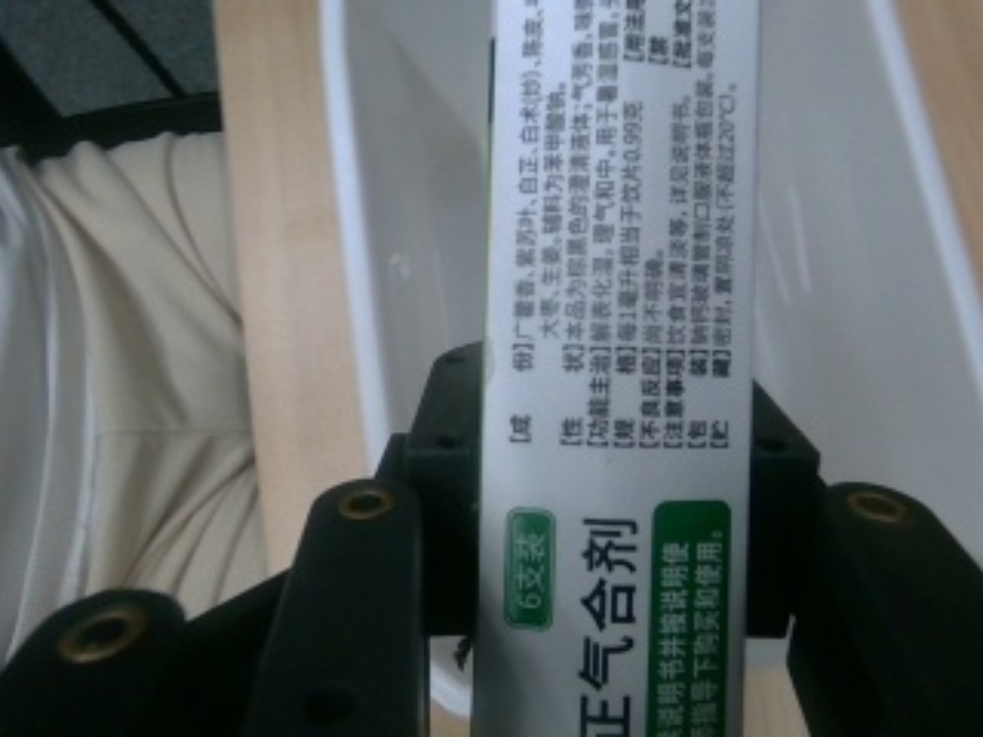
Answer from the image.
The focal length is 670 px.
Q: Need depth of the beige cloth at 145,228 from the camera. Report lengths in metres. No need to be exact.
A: about 0.38 m
